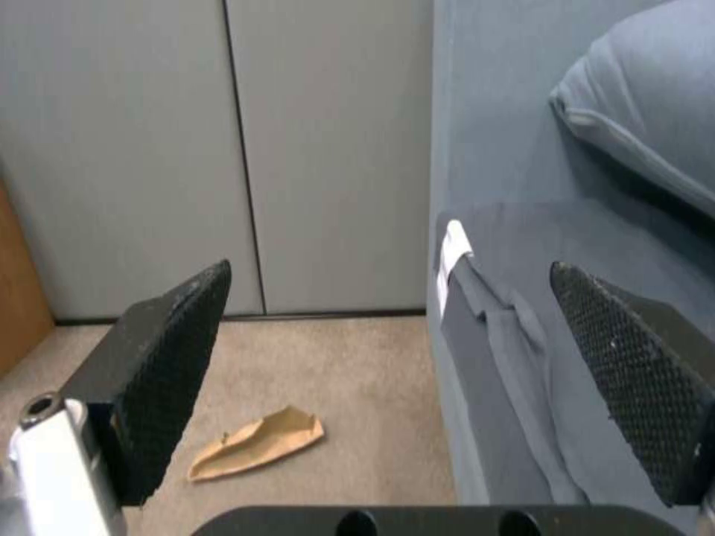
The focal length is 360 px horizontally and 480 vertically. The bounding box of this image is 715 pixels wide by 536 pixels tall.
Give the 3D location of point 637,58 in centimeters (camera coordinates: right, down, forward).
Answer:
(30.2, -17.0, 39.1)

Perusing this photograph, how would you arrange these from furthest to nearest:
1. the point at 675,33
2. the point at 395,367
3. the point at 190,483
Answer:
1. the point at 395,367
2. the point at 190,483
3. the point at 675,33

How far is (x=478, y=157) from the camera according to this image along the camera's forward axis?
0.56 m

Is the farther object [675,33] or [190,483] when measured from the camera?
[190,483]

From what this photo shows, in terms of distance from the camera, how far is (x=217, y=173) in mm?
800

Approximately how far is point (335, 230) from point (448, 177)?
337 mm

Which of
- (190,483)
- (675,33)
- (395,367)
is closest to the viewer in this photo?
(675,33)

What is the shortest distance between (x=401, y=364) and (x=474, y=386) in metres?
0.49

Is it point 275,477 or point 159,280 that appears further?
point 159,280

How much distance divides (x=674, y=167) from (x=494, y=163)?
0.23 m

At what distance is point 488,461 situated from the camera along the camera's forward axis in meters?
0.28

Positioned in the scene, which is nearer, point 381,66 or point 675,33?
point 675,33

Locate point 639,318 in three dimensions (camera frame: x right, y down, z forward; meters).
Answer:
(0.065, 0.009, 0.084)

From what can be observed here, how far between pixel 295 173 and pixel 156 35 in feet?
1.07

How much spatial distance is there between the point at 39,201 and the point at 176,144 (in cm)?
36.6

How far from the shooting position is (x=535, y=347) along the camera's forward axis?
27.5 cm

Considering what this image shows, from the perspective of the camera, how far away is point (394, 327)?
0.90m

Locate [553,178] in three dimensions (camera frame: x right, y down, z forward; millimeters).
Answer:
(294, -101, 549)

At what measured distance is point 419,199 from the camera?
0.80 meters

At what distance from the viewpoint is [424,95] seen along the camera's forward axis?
70.7 cm

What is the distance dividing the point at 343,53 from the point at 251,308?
0.53m

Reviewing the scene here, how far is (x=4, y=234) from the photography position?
799 mm

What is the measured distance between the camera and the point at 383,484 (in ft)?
1.91
